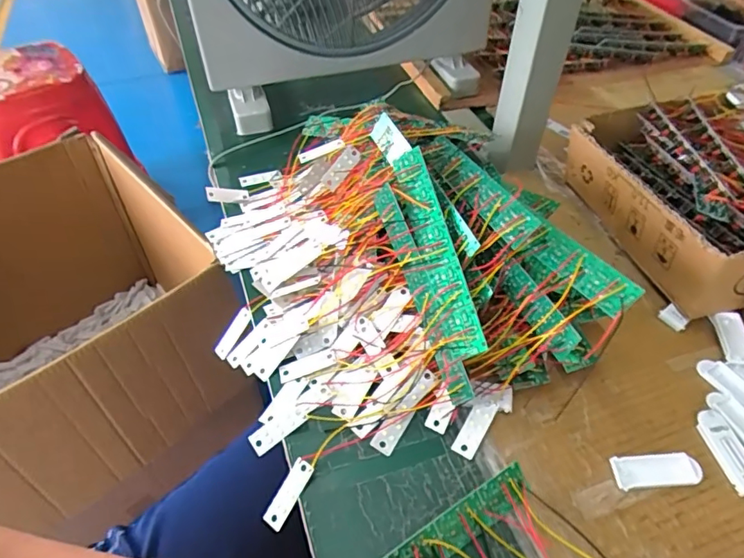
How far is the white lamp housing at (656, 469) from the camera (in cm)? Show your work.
Endpoints: (613, 474), (701, 468)
Actual size ≈ 6.0 cm
Size in pixels = √((701 − 613)² + (474 − 468)²) = 88 px
Focal length ≈ 510 px
Depth = focal length × actual size / size in pixels = 510 × 6.0 / 88 = 34.8 cm
